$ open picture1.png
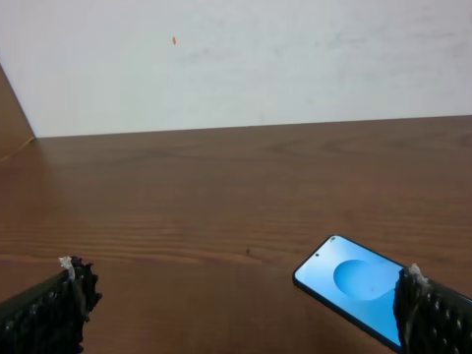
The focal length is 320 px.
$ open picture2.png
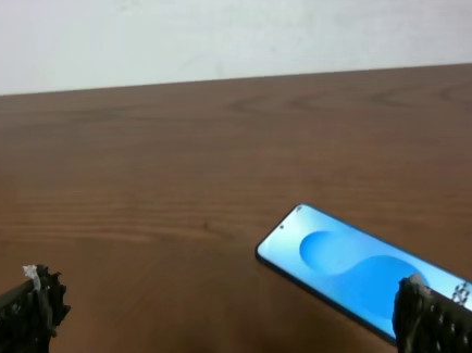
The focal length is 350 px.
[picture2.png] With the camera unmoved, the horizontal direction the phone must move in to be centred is left.
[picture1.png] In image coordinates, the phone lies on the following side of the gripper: right.
